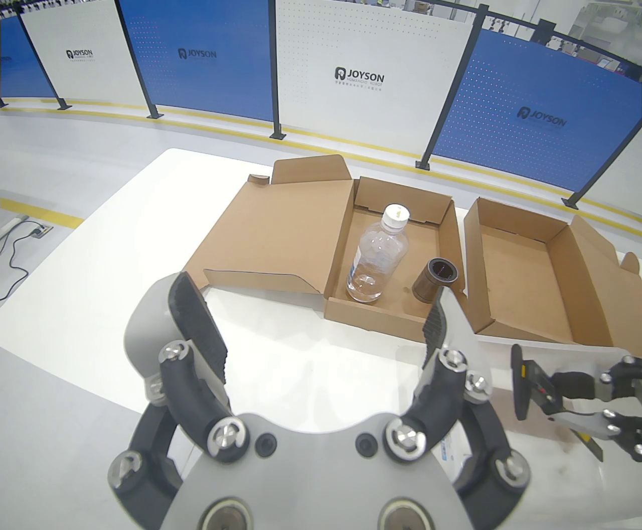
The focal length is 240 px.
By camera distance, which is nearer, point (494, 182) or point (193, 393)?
point (193, 393)

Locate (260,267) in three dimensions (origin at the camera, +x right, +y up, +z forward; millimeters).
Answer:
(-95, 13, 410)

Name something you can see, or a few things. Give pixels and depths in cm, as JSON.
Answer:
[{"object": "tabletop", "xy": [126, 251], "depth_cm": 45.9}, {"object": "bottle", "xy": [379, 255], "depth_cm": 32.2}, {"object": "dark cylindrical sleeve", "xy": [436, 279], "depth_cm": 37.6}]

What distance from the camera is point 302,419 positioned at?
1.041ft

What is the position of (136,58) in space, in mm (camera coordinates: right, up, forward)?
(-1755, 2111, 2136)

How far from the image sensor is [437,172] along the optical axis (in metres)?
2.137

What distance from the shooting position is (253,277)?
0.348 metres

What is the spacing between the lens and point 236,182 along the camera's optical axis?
23.64 inches

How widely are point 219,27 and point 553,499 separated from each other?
117.59 inches

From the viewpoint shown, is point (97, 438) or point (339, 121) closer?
point (97, 438)

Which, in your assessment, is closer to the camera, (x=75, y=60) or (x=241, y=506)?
(x=241, y=506)

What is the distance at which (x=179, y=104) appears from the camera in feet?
7.997

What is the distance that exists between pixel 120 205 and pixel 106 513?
1007 millimetres

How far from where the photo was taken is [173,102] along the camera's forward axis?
8.011ft

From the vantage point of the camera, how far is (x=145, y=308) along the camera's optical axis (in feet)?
0.291

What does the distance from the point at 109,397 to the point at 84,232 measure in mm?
369

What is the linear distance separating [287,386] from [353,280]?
18.7 centimetres

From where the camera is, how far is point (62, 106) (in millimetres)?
2671
